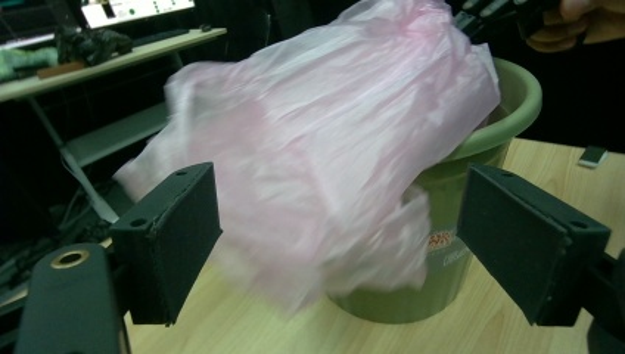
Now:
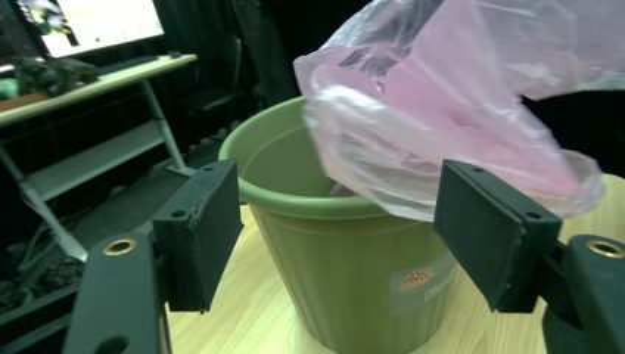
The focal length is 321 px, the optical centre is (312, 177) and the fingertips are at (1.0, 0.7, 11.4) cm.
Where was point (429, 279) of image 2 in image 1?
[449, 244]
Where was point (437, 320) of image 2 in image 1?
[454, 290]
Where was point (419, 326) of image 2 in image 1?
[435, 293]
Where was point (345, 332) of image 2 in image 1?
[361, 295]
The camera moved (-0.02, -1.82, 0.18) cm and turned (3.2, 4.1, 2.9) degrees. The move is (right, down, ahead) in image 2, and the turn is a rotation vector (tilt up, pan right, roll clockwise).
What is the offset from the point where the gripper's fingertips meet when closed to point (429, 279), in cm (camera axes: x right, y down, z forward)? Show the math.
Same point in image 1: (449, 244)
Lens distortion: small
Without the rotation = (449, 244) rotated by (-3.2, -4.1, -2.9) degrees = (428, 254)
Shift in y = 254 - 279 = -25 px
Pixels from centre = 254 - 177 = 77 px
Depth = (focal length × move down - pixels from centre × move ahead) / shift = (321 × (-1.82) - 77 × 0.18) / (-25) = (-584.22 - 13.86) / (-25) = -598.08 / (-25) = 23.9 cm
Right of the camera = (x - centre x) × depth / focal length = (429 - 312) × 23.9 / 321 = 8.7 cm
Down from the camera = (y - centre y) × depth / focal length = (279 - 177) × 23.9 / 321 = 7.6 cm
Offset = (right, down, depth) - fingertips = (8.7, 7.6, 23.9) - (1.0, 0.7, 11.4) = (7.7, 6.9, 12.5) cm
If I closed now, would that point be between the fingertips? no
